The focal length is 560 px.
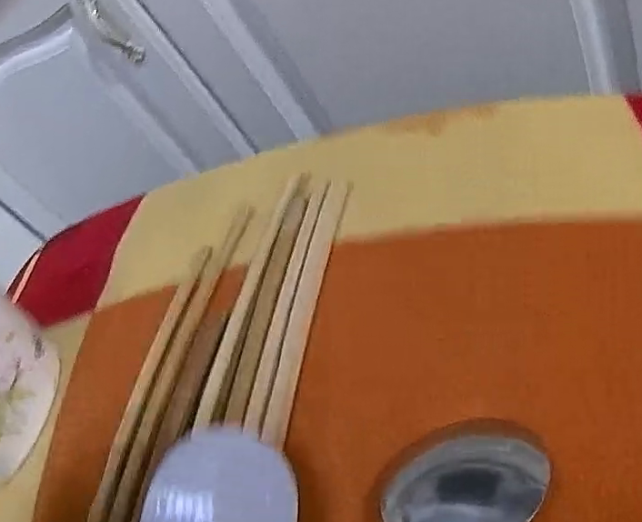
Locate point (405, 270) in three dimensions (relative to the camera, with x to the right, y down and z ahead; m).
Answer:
(0.027, 0.003, 0.181)

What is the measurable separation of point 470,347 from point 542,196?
61mm

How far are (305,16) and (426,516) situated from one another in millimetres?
441

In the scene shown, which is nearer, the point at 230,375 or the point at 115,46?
the point at 230,375

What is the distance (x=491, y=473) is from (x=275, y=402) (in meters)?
0.071

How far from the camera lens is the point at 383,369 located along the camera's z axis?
0.522 ft

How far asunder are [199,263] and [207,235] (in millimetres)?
22

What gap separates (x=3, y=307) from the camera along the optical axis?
0.812ft

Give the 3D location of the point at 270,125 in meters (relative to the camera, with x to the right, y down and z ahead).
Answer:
(-0.055, -0.143, 0.576)

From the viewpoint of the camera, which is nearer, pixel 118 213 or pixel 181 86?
pixel 118 213

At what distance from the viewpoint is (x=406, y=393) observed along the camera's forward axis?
15.0cm

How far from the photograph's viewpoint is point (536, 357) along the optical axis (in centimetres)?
13.7

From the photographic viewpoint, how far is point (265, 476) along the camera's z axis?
5.44 inches

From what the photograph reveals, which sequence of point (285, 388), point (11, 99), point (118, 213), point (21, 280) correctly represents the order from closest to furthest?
1. point (285, 388)
2. point (118, 213)
3. point (21, 280)
4. point (11, 99)

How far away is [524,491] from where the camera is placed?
113mm

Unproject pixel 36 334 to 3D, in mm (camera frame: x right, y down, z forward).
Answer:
(-149, 27, 267)

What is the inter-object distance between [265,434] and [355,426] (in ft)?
0.093

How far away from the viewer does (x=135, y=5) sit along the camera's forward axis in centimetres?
47.9

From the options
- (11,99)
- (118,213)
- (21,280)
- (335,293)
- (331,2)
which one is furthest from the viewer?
(11,99)

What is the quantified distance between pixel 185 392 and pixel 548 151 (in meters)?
0.152

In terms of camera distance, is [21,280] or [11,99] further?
[11,99]

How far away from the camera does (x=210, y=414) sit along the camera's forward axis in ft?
0.583

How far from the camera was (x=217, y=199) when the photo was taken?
27.9 centimetres
